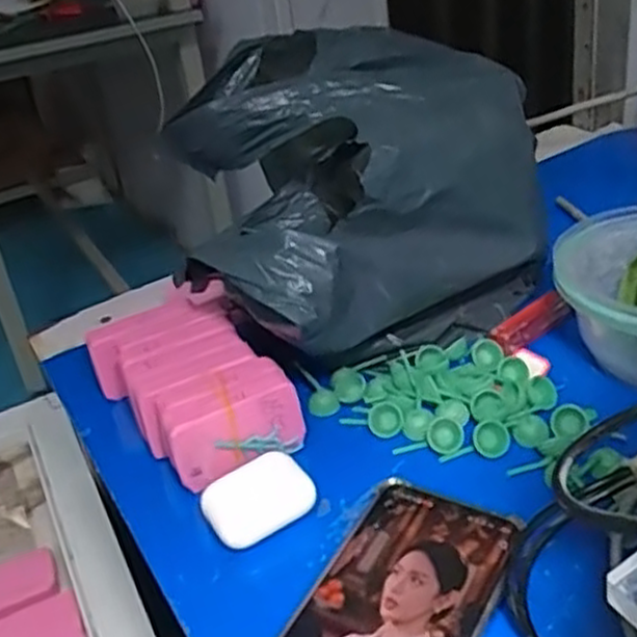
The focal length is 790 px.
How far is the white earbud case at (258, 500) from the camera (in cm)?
40.0
